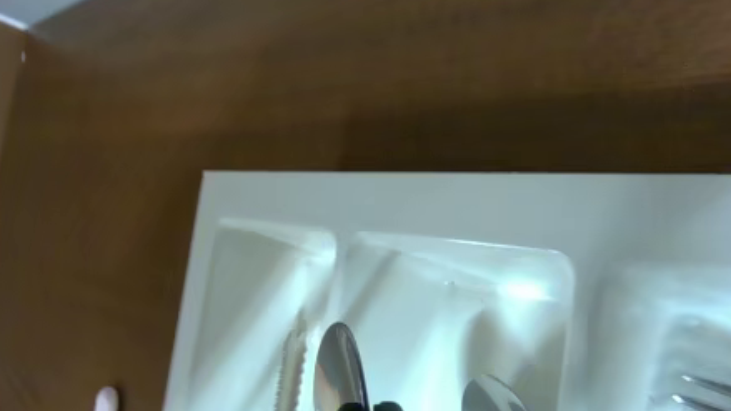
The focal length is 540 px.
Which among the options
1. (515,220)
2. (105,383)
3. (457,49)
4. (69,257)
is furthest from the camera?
(69,257)

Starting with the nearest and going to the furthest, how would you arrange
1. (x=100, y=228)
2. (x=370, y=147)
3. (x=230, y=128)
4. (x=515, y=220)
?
(x=515, y=220) < (x=370, y=147) < (x=230, y=128) < (x=100, y=228)

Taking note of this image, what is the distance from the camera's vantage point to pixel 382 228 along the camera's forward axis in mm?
174

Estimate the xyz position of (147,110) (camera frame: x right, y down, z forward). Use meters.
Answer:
(-0.165, -0.071, 0.416)

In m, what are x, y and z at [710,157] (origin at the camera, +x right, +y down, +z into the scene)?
(0.102, -0.014, 0.157)

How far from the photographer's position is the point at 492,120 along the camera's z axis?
0.690ft

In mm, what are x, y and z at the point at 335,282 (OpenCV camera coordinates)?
(-10, 26, 185)

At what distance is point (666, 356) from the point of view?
0.142m

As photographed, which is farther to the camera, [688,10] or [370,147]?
[370,147]

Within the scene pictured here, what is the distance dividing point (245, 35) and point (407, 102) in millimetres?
151

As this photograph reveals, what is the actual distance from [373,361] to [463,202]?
0.073m

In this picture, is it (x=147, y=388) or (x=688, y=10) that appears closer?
(x=688, y=10)

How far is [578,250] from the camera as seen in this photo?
131 mm

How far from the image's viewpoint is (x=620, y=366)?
13.6cm

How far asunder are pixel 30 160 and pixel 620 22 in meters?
0.596

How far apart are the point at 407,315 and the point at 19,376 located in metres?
0.459

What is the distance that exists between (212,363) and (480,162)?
0.142 meters

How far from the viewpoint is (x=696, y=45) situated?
167 millimetres

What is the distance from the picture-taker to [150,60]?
0.431 meters

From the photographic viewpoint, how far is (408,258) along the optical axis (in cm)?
18.7

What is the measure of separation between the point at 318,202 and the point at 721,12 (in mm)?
141

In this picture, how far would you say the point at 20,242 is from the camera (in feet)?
1.821

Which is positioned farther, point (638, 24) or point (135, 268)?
point (135, 268)
